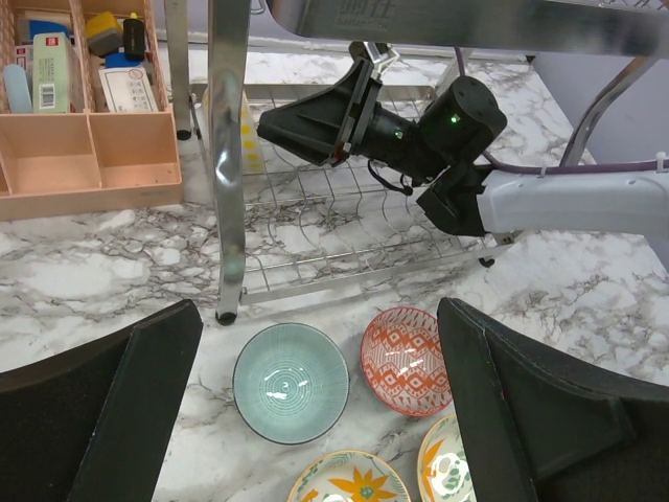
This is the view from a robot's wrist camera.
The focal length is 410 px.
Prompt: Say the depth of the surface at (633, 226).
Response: 35.1 centimetres

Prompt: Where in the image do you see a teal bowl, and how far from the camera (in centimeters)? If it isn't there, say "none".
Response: (289, 382), 43.5 centimetres

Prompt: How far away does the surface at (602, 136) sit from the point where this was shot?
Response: 83.7 centimetres

